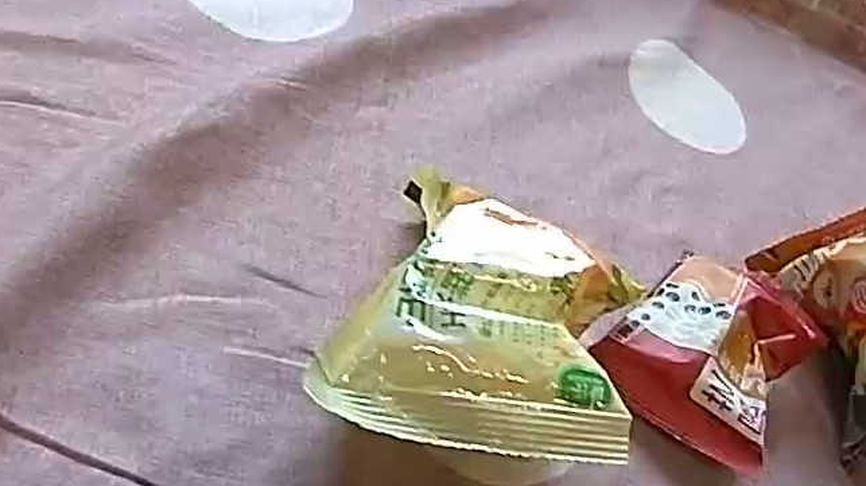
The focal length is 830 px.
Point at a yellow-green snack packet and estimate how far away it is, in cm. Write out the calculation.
Position in the image: (465, 353)
Edges: (376, 288), (621, 402)
Apparent size = √((621 − 376)² + (402 − 288)²) = 270 px
Actual size ≈ 6.9 cm
Depth = focal length × actual size / apparent size = 830 × 6.9 / 270 = 21.2 cm
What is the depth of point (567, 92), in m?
0.321
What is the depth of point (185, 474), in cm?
19.0
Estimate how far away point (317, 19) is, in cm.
30.2
